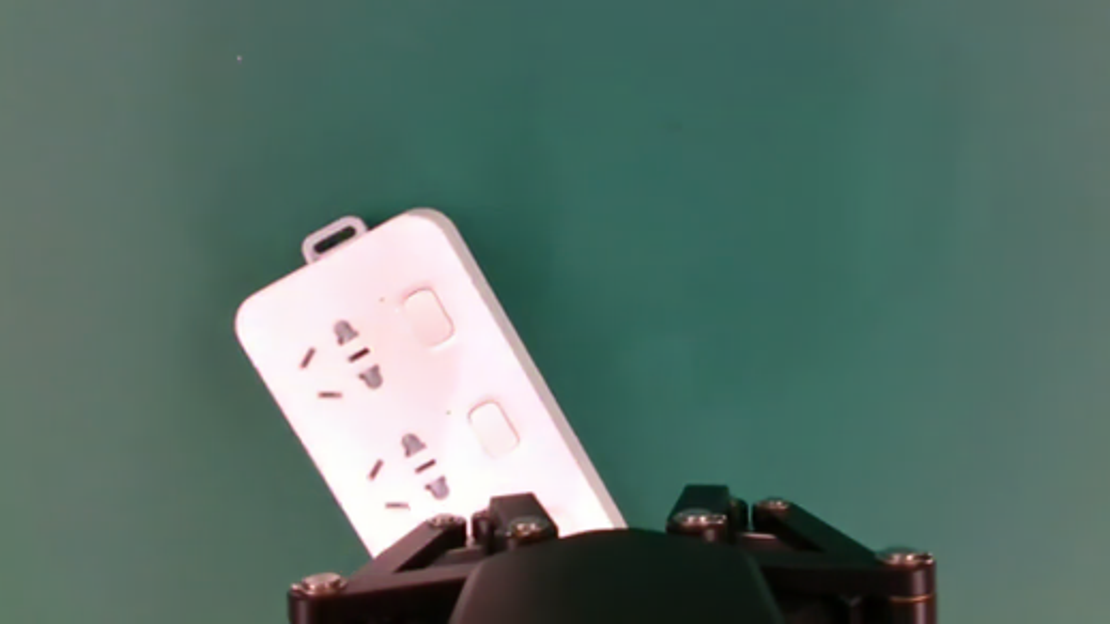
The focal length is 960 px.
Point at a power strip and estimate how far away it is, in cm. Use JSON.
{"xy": [411, 390], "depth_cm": 31.0}
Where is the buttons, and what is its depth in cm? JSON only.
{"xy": [435, 315], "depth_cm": 30.8}
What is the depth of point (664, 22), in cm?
32.6
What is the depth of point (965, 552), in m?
0.353
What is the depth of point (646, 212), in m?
0.334
